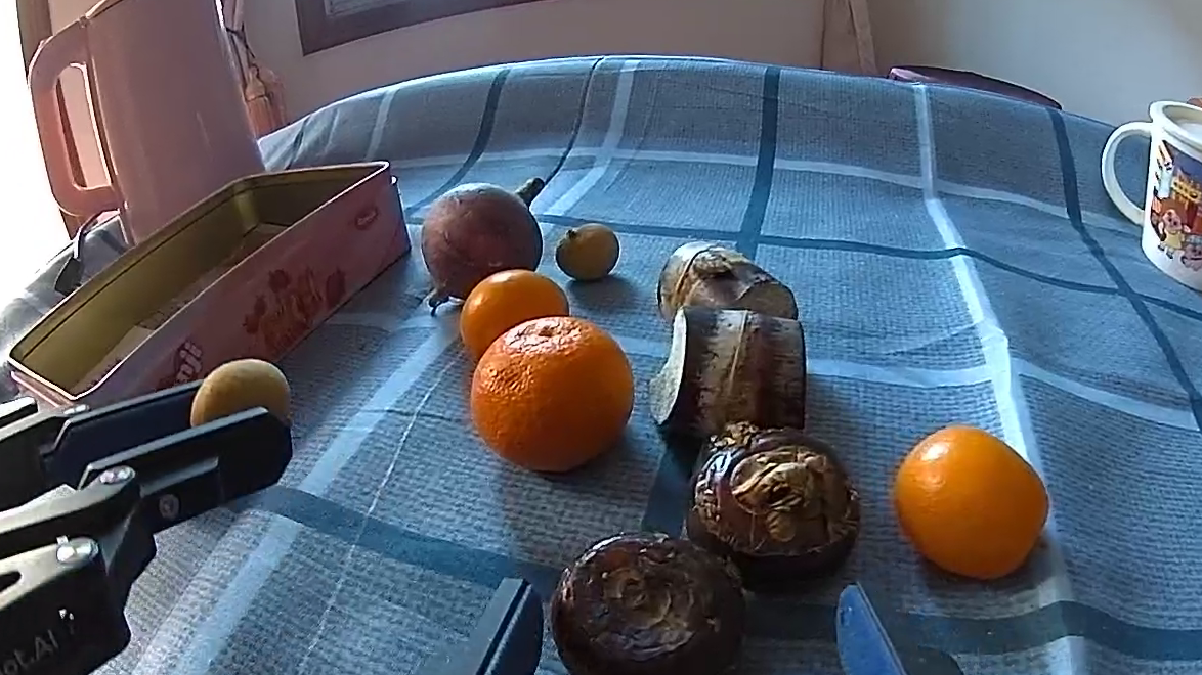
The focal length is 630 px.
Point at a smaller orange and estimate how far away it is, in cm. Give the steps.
Position in the image: (505, 299)
Edge pixels: (459, 328), (554, 282)
Span in the image = √((554 - 459)² + (328 - 282)²) = 106 px
Actual span ≈ 3.6 cm
Depth = focal length · actual span / span in the image = 630 · 3.6 / 106 = 21.4 cm
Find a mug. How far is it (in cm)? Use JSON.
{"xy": [1193, 249], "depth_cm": 26.8}
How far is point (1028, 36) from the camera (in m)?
1.72
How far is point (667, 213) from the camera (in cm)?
32.2
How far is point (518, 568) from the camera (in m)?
0.15
